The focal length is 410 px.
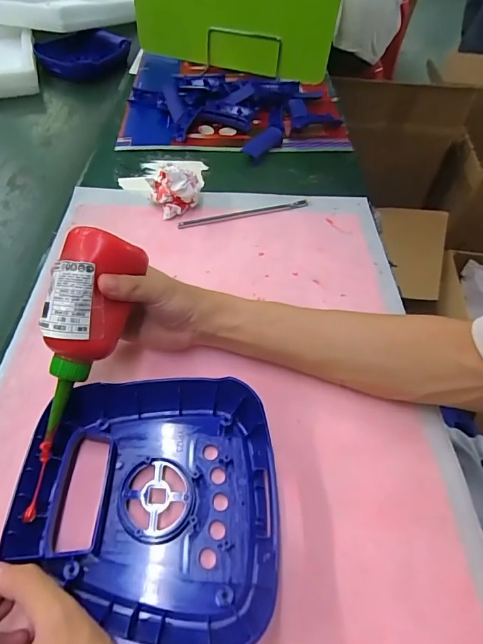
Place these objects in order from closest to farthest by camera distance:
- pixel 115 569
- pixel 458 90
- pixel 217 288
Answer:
pixel 115 569 < pixel 217 288 < pixel 458 90

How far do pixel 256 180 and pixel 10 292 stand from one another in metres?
0.362

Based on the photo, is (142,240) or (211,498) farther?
(142,240)

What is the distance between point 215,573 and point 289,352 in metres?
0.173

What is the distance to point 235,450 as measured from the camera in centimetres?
35.0

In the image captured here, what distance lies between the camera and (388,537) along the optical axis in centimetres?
33.3

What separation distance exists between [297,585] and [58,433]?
20.4 centimetres

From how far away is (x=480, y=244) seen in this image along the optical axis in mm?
1221

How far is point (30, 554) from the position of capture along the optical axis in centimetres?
27.5

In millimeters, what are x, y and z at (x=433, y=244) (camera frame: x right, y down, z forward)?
(515, -219, 1170)

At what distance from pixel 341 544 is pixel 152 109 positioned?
68.3cm

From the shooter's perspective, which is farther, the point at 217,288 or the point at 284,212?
the point at 284,212

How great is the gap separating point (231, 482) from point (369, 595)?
0.369 feet

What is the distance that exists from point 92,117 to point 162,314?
0.531m

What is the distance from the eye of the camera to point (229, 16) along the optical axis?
899 millimetres

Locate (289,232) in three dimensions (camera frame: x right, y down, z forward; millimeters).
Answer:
(60, -116, 525)

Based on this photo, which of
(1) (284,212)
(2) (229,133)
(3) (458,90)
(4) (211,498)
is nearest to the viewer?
(4) (211,498)

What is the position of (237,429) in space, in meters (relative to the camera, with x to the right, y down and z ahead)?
(-0.005, 0.087, 0.361)

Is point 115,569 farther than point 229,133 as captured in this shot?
No

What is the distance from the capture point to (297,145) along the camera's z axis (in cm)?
65.0

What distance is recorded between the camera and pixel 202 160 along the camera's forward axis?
0.605 meters

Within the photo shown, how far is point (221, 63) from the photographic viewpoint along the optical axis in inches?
34.42

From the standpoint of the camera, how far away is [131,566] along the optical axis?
11.67 inches
